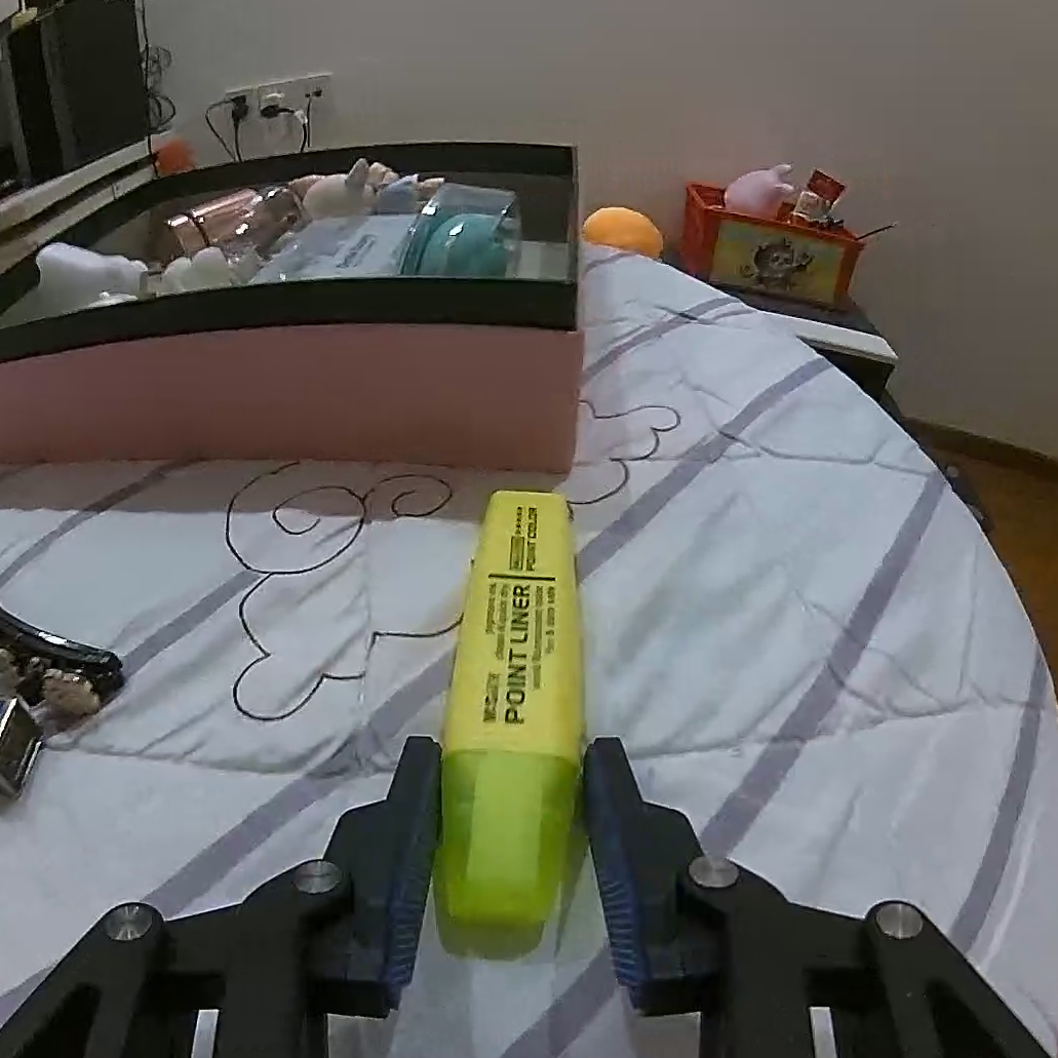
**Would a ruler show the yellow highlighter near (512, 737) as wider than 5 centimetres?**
No.

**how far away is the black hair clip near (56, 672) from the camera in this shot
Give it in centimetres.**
12.1 centimetres.

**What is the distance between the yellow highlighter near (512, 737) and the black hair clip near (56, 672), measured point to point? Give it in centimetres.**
10.8 centimetres.

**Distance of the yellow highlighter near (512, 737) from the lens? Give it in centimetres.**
10.8 centimetres.

